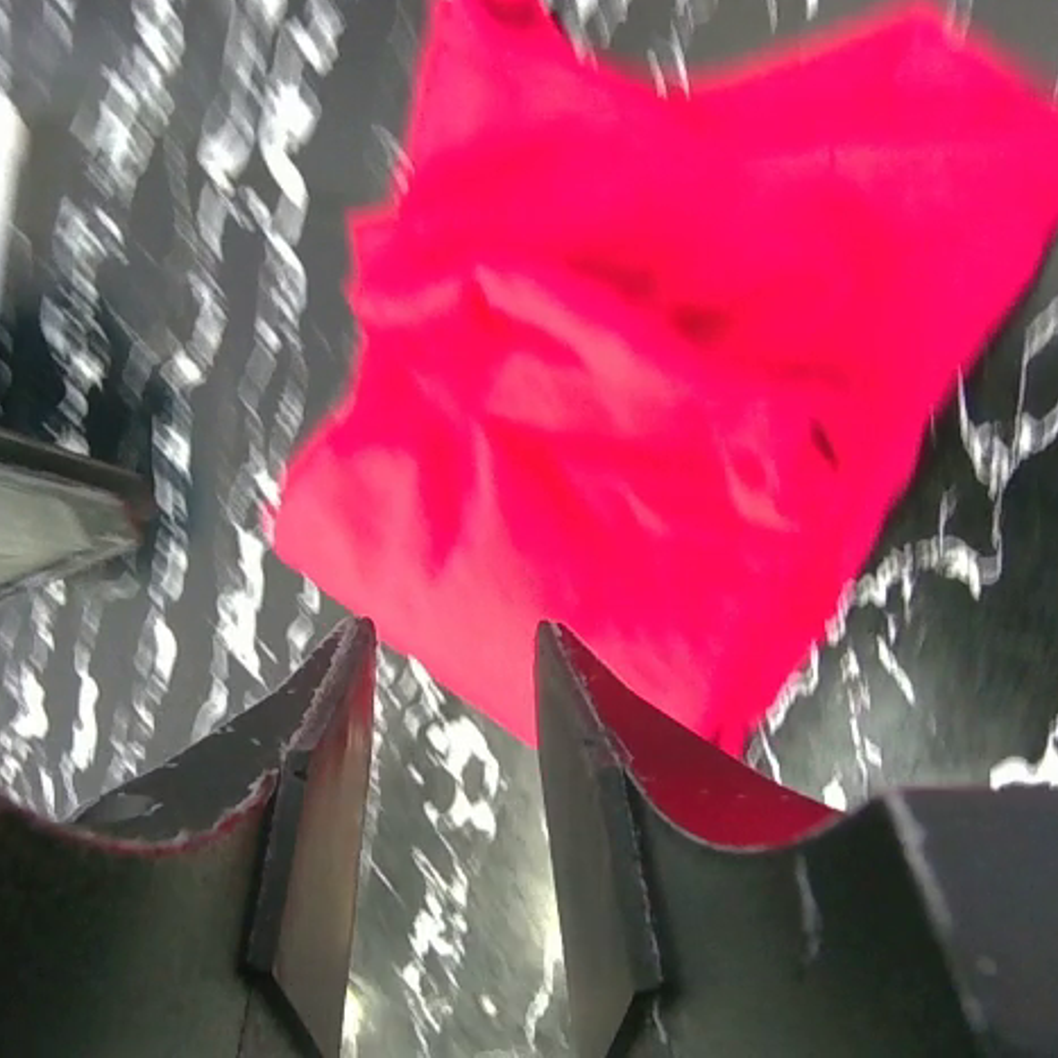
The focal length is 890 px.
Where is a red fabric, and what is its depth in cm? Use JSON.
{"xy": [671, 331], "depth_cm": 24.6}
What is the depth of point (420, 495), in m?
0.308
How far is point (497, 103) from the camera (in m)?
0.308
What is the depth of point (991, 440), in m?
0.247
